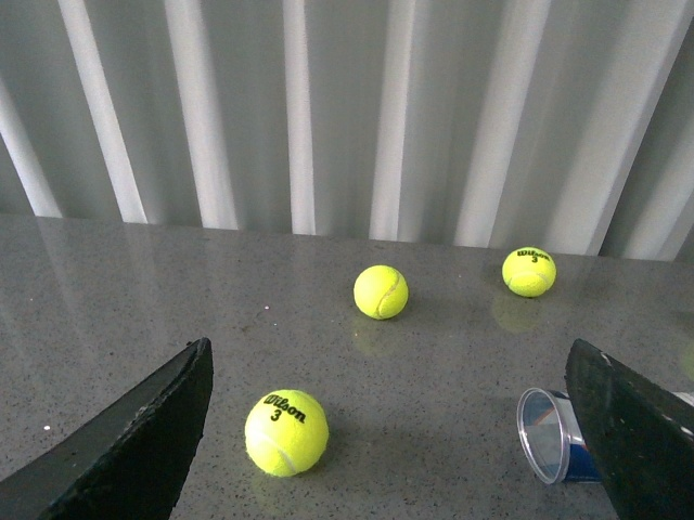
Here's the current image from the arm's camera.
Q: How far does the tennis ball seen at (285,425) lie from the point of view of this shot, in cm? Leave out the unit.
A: 33.2
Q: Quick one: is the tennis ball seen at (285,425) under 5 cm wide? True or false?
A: false
